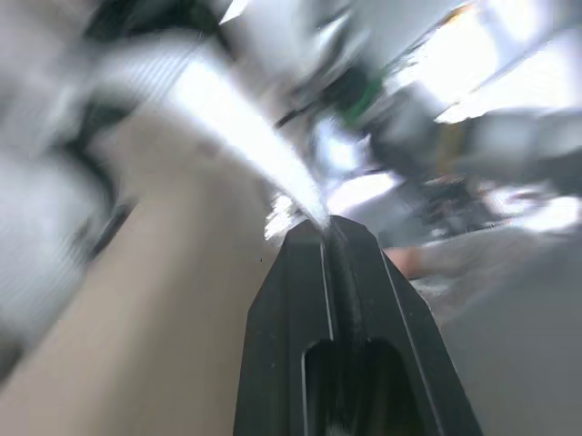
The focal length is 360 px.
Measured from the camera, the farther of the spot at pixel (142,334) and the spot at pixel (328,241) is the spot at pixel (142,334).
Measured in 3D, the distance from the spot at pixel (328,241) to the spot at pixel (305,306) is 2.0 cm.
Looking through the camera, the spot at pixel (407,307) is about 6.2 cm away.
